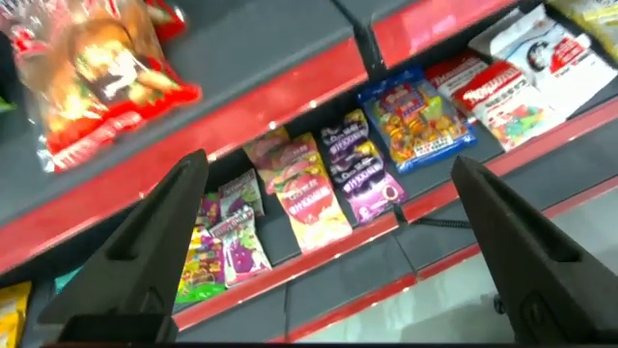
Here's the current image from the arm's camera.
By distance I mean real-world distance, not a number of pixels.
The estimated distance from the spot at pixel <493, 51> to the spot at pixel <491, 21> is 0.122 meters.
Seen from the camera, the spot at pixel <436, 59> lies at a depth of 0.752 meters.
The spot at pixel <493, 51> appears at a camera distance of 0.660 meters.
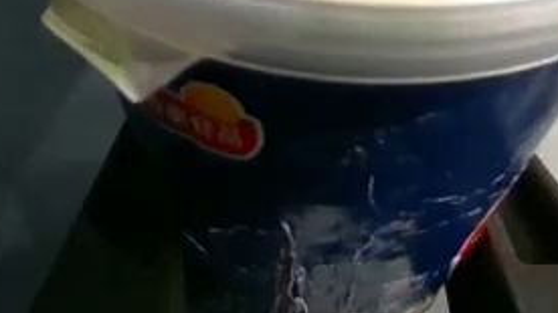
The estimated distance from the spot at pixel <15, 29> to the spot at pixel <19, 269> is 0.119 meters.
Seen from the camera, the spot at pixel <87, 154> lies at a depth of 0.270 meters.
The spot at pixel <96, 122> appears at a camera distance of 0.277 meters.
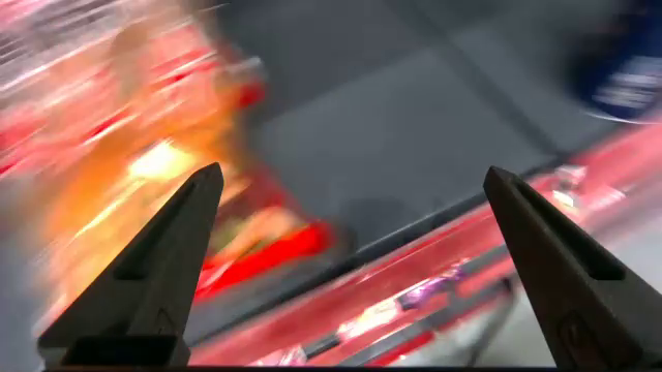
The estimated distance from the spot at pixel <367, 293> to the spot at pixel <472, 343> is 0.925 meters.
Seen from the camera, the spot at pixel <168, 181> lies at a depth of 0.184 meters.
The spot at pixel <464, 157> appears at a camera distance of 0.240 meters.
